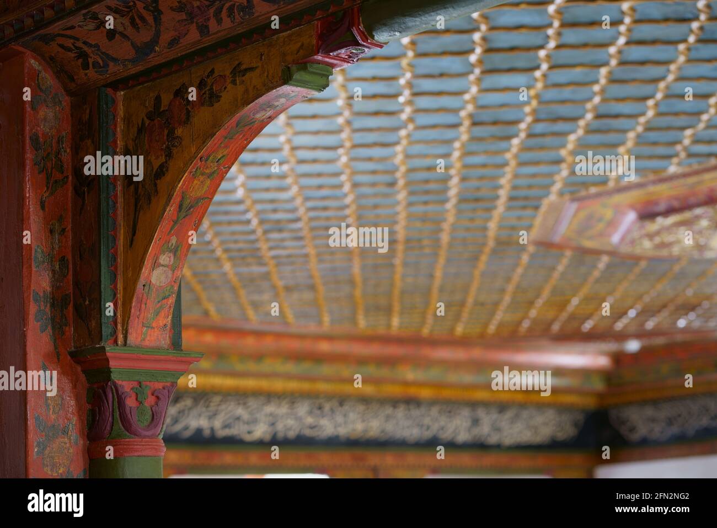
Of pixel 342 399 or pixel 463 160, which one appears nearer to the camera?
pixel 463 160

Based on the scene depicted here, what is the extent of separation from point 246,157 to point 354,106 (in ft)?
2.42

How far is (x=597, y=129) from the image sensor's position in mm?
5020

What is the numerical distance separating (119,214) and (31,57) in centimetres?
56

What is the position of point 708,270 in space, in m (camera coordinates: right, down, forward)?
(2.68, 0.05, 7.69)

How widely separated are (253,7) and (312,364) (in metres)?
7.21

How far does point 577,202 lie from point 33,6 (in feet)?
13.2

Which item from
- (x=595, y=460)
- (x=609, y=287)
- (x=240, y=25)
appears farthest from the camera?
(x=595, y=460)

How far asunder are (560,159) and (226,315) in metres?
4.31

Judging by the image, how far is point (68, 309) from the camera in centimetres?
316

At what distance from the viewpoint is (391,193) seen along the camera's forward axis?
5801 millimetres

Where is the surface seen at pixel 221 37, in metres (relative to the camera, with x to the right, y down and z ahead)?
(-0.39, -0.65, 2.88)

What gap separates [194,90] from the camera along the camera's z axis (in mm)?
3010

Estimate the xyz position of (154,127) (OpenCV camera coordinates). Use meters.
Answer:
(-0.63, -0.42, 3.12)

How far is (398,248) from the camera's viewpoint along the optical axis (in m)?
6.86

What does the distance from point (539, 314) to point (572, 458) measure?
10.2ft

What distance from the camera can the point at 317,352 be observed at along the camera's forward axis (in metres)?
9.67

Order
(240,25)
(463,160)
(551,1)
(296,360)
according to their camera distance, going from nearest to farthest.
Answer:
(240,25) → (551,1) → (463,160) → (296,360)

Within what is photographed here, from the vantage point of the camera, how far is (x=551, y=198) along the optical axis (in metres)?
6.08

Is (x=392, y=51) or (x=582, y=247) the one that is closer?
(x=392, y=51)

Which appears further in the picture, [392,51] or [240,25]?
[392,51]

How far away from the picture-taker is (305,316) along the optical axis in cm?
900

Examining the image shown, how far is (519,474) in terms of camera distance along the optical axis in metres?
11.0
